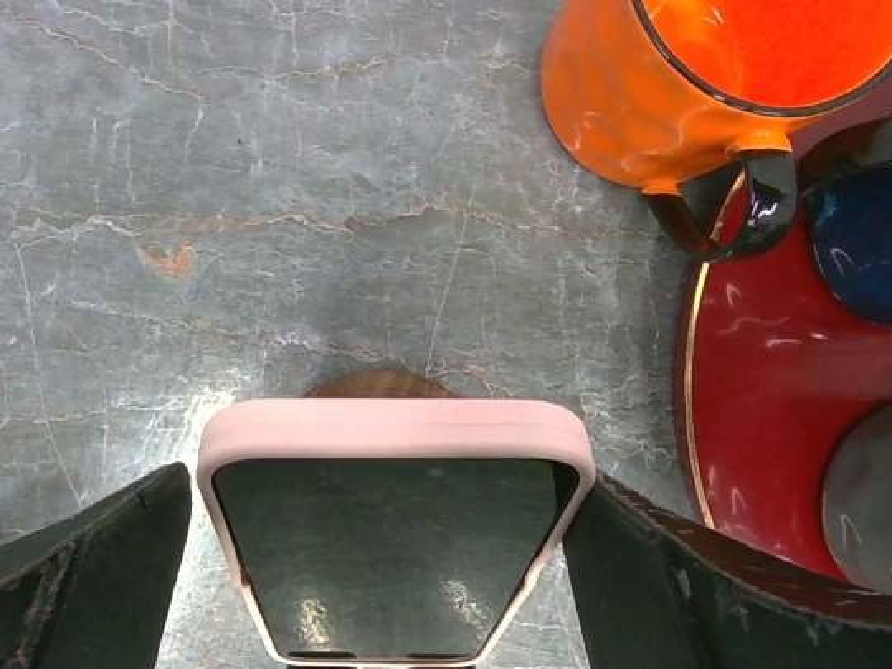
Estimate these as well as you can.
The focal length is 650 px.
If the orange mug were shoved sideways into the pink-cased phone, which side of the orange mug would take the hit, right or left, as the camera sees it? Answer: left
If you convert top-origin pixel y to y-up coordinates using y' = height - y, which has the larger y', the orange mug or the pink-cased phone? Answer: the orange mug
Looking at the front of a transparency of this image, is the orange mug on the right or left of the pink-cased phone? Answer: right
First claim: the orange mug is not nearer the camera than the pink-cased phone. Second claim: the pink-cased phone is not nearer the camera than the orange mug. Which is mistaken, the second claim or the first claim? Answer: the second claim
